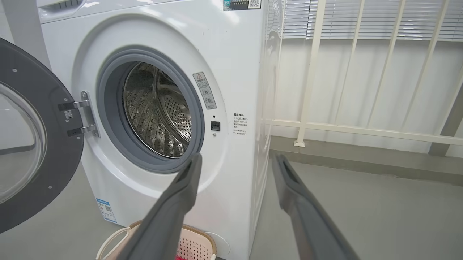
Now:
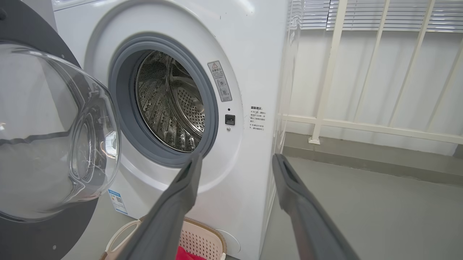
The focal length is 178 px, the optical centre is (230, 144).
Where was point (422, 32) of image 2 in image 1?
[393, 40]
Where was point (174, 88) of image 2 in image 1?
[162, 96]
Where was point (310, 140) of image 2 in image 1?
[295, 143]
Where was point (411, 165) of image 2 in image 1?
[389, 163]
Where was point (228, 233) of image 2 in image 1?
[218, 235]
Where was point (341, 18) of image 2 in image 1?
[319, 28]
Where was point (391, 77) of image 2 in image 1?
[367, 81]
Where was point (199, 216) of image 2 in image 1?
[189, 220]
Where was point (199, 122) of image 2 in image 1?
[187, 128]
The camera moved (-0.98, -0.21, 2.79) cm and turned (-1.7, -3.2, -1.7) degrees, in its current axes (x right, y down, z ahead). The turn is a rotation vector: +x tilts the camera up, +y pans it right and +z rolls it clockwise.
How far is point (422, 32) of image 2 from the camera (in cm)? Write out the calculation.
In image 1: (393, 40)
Lens distortion: too large to triangulate
Estimated depth ≈ 88.5 cm
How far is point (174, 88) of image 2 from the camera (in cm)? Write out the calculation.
In image 1: (162, 96)
Lens distortion: small
Without the rotation = (162, 96) rotated by (1.7, 3.2, 1.7) degrees = (174, 89)
Parallax in y = 89 - 88 = 1 px, too small to triangulate
Estimated depth ≈ 87.3 cm
